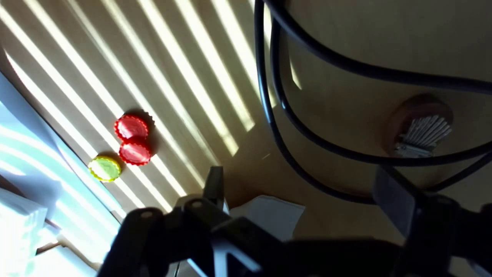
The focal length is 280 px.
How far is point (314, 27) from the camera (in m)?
0.235
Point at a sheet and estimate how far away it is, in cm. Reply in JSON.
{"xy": [23, 123], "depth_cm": 26.1}
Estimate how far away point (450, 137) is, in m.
0.293
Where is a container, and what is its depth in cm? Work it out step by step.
Position in the image: (411, 105)
Edges: (393, 156), (440, 100)
Span in the image = √((440 - 393)² + (156 - 100)²) = 73 px
Physical span ≈ 6.6 cm
Distance from the camera = focal length × physical span / span in the image = 280 × 6.6 / 73 = 25.3 cm
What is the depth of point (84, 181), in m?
0.310
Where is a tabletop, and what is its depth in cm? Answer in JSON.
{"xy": [345, 111], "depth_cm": 27.6}
